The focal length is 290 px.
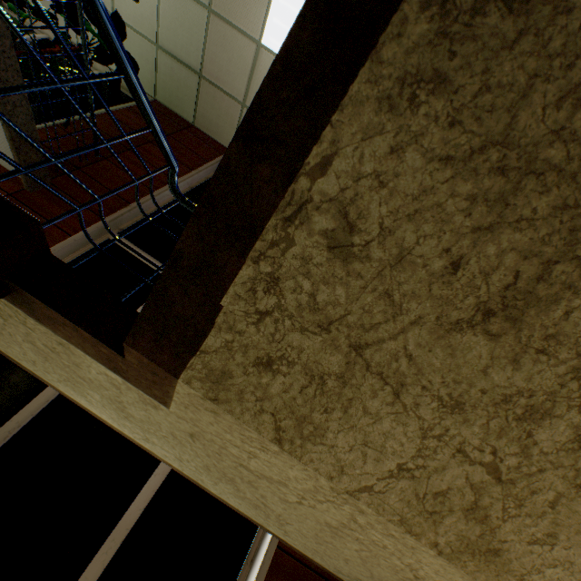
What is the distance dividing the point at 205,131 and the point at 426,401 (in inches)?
273

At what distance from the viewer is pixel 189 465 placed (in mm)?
2305

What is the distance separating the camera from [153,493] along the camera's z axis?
2.80m

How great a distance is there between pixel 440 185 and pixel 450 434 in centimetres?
84

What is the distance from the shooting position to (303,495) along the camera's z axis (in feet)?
4.64

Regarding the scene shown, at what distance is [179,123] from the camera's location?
620 centimetres

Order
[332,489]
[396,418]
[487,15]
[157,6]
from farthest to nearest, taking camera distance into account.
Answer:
[157,6]
[332,489]
[396,418]
[487,15]

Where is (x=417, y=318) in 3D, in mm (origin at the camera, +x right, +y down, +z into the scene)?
(411, 90, 943)

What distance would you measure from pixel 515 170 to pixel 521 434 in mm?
853

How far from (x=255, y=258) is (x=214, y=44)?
20.0 feet

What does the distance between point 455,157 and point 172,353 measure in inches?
44.8

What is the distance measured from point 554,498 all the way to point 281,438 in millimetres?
974

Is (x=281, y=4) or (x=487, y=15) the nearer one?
(x=487, y=15)

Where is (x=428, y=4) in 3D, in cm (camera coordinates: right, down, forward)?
(36, -75, 76)

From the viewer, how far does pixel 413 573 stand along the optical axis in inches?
58.0

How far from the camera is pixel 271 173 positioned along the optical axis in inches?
35.7

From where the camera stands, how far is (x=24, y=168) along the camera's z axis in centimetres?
112

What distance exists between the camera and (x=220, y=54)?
5.21 meters

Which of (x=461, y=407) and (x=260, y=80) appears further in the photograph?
(x=260, y=80)

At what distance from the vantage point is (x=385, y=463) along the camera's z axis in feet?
3.53

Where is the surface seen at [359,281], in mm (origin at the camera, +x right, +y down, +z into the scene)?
(223, -28, 944)

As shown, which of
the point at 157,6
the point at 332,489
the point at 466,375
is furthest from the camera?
the point at 157,6

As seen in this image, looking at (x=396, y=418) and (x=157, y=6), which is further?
(x=157, y=6)
